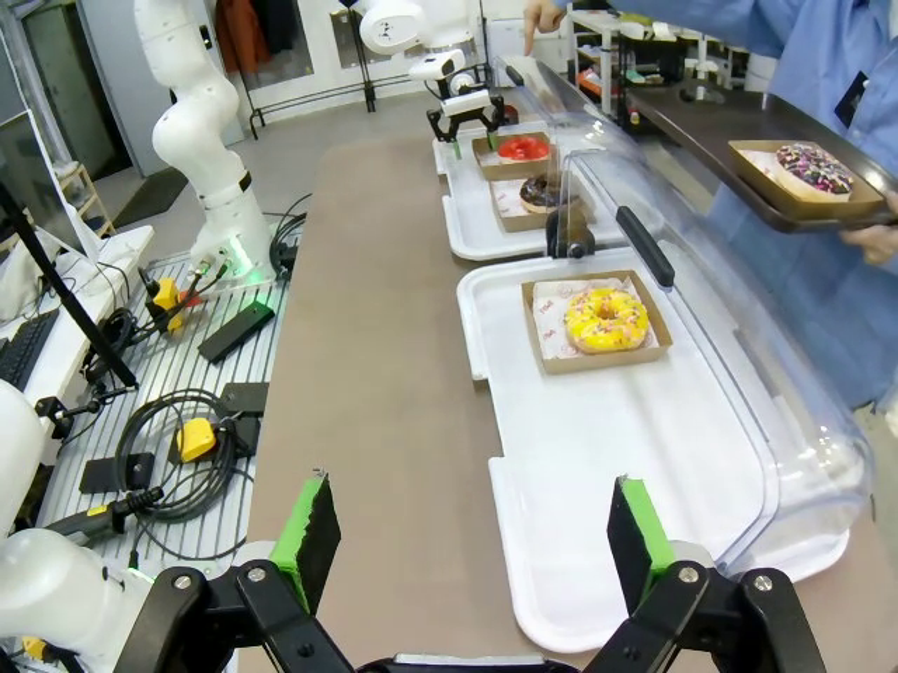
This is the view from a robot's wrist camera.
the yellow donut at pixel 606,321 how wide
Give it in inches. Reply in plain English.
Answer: Close to 3.5 inches.
